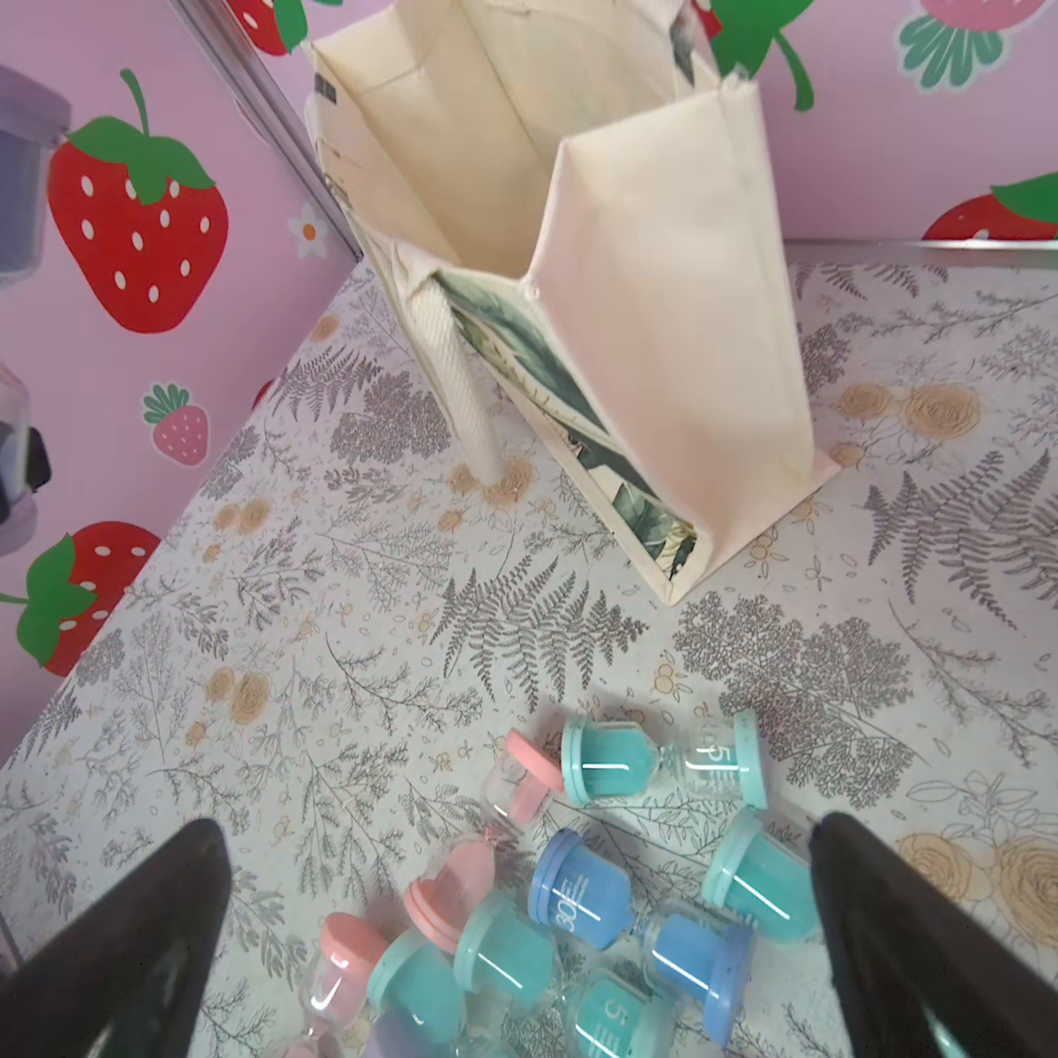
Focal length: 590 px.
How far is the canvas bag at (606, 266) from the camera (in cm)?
20.9
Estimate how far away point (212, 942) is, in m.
0.09
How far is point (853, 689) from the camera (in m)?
0.31
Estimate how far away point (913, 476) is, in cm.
35.3
